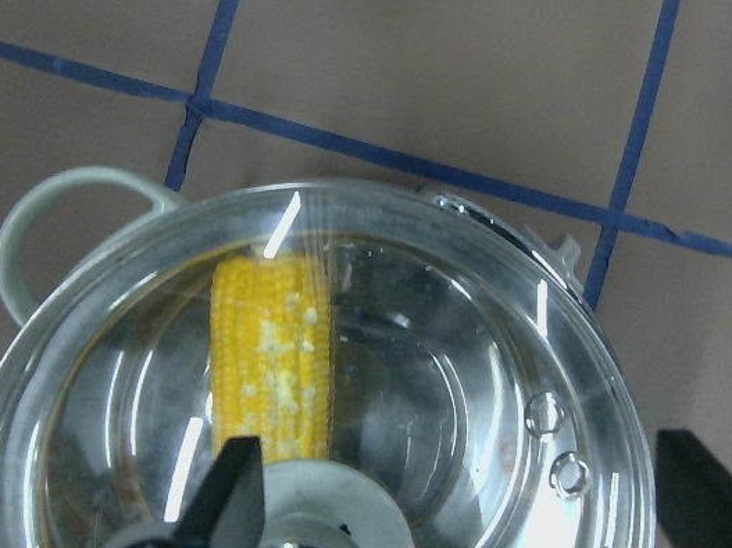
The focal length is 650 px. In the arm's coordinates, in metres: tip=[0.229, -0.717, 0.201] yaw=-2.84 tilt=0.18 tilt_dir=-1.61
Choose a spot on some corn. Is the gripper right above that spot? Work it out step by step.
Corn: at (270, 304)
Spot straight below the gripper: (413, 352)
Gap right in the picture ≈ -0.058 m
Gap up in the picture ≈ 0.030 m
Picture right, in the arm's axes = (cos(yaw), sin(yaw)) = (cos(-2.84), sin(-2.84)) = (-0.955, -0.297)
Picture up, in the arm's axes = (-sin(yaw), cos(yaw)) = (0.297, -0.955)
Move = gap right * picture right + gap up * picture up = -0.058 * (-0.955, -0.297) + 0.030 * (0.297, -0.955) = (0.064, -0.011) m
New position = tip + move = (0.229, -0.717) + (0.064, -0.011) = (0.293, -0.728) m
Length of the move = sqrt(0.064^2 + (-0.011)^2) = 0.065 m
Lined up (within 0.02 m)? 0.065 >= 0.02, so no
